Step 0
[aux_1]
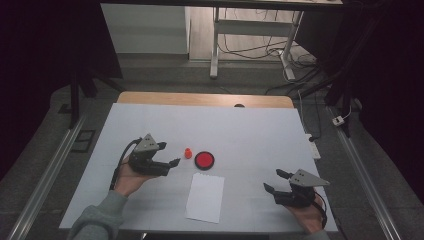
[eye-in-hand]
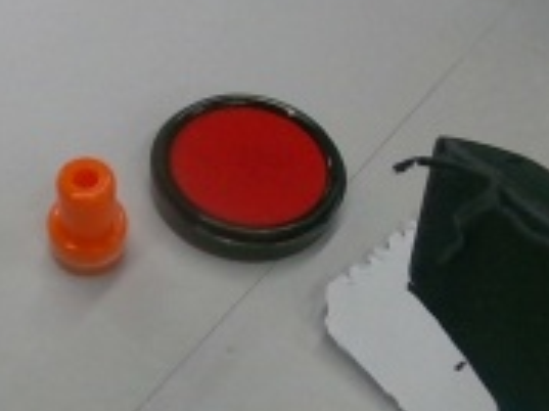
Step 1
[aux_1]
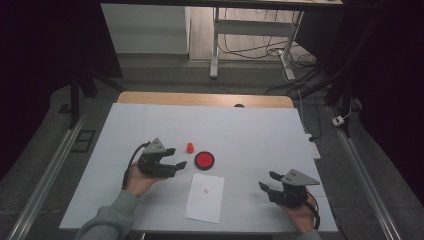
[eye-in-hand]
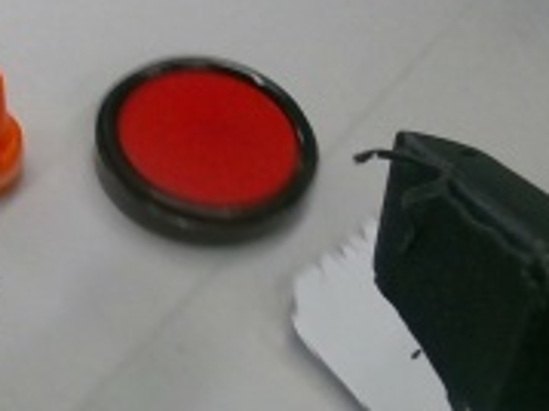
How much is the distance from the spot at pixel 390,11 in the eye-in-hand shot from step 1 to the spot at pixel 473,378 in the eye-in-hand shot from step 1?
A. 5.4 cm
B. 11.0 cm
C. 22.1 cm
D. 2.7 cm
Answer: C
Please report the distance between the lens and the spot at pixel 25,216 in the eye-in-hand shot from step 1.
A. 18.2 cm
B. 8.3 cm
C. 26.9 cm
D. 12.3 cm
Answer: A
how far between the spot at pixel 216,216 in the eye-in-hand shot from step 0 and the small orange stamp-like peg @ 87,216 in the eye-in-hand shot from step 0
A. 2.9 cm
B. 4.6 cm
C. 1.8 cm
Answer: B
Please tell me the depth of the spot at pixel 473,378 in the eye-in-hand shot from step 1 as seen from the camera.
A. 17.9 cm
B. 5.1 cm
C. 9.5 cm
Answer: C
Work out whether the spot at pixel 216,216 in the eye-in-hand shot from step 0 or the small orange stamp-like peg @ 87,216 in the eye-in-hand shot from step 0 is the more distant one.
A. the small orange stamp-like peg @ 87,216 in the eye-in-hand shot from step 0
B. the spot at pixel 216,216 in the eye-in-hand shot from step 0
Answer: B
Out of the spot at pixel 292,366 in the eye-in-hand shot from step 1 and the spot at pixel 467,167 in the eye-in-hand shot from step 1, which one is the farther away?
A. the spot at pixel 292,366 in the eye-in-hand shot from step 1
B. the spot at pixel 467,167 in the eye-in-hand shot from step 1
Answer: A
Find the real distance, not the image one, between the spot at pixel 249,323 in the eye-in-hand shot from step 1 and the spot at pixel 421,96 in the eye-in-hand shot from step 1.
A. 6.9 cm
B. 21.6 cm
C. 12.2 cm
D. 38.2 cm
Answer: C
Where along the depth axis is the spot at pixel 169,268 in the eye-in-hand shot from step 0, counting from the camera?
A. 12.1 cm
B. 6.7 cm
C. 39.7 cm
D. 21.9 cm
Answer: D
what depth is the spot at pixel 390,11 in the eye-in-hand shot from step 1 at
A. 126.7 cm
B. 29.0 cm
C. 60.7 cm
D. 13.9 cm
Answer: B
